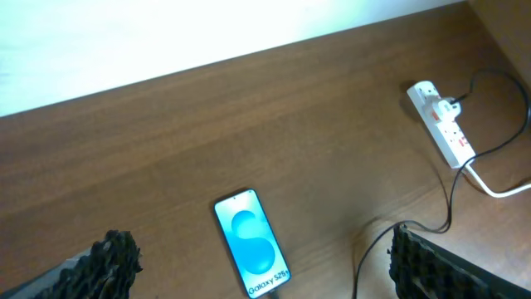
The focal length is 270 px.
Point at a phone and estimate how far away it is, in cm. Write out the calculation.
Location: (246, 227)
Edge pixels: (230, 252), (273, 234)
Span in pixels = √((273 - 230)² + (252 - 234)²) = 47 px
Physical span ≈ 7.4 cm
Distance = focal length · physical span / span in pixels = 270 · 7.4 / 47 = 42.5 cm
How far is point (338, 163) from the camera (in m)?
0.527
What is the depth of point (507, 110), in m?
0.708
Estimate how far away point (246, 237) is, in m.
0.433
